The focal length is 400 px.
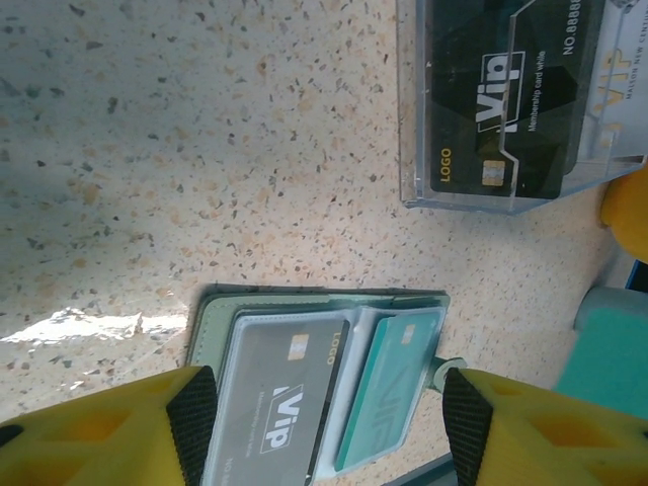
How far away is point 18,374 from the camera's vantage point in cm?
10.9

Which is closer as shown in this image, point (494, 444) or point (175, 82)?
point (494, 444)

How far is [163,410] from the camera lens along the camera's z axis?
0.222 feet

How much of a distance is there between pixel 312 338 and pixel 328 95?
0.097 meters

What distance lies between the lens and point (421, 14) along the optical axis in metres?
0.162

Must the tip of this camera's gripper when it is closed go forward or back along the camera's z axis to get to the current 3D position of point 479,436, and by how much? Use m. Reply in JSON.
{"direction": "back", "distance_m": 0.020}

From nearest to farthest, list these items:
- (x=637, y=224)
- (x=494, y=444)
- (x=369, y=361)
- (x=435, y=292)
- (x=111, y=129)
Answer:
(x=494, y=444) → (x=111, y=129) → (x=369, y=361) → (x=435, y=292) → (x=637, y=224)

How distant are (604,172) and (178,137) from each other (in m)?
0.190

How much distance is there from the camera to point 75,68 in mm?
97

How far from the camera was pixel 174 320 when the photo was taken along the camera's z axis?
133 mm

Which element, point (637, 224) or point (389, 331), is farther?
point (637, 224)

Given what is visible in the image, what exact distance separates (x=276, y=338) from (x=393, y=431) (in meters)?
0.118

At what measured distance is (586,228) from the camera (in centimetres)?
36.9

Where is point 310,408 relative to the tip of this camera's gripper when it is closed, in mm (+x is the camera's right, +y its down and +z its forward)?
(-7, 40, 82)

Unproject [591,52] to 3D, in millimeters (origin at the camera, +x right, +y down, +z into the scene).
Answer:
(96, -68, 139)

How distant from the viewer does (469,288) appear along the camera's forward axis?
0.257 metres

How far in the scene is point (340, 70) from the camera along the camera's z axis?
0.480 ft

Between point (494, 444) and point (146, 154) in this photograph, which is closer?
point (494, 444)

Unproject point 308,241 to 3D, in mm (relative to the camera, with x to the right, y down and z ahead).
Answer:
(-6, 0, 160)

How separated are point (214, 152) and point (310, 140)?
0.038m

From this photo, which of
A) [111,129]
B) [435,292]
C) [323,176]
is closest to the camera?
[111,129]

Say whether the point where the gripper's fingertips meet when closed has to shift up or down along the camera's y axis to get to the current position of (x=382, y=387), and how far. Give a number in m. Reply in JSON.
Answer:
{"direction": "down", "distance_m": 0.041}

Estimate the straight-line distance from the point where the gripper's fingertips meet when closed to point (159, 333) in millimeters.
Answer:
68

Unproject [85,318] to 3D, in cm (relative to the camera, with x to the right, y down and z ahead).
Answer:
(-7.0, 2.2, 11.5)

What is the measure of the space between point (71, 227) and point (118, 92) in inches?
1.52

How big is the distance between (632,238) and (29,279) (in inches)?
17.14

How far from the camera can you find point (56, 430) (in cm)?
6.2
